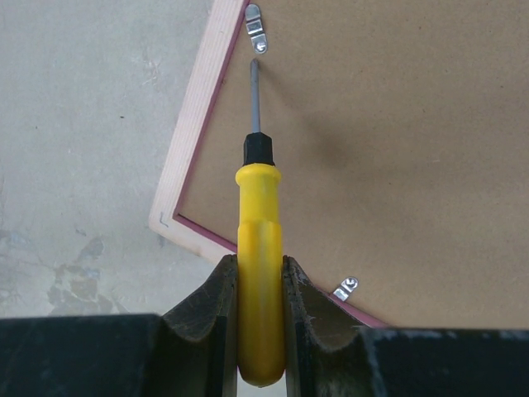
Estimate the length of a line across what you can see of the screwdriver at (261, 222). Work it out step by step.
Actual size ≈ 1.4 cm
Edges: (240, 223), (279, 222)
Size in the image = √((279 - 240)² + (223 - 222)²) = 39 px
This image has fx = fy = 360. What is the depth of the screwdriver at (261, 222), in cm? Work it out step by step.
Depth = focal length × actual size / size in the image = 360 × 1.4 / 39 = 12.9 cm
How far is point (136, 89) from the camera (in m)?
0.22
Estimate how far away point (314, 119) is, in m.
0.19
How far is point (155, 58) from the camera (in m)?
0.21
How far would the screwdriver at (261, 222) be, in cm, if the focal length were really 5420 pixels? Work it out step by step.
Depth = focal length × actual size / size in the image = 5420 × 1.4 / 39 = 194.6 cm
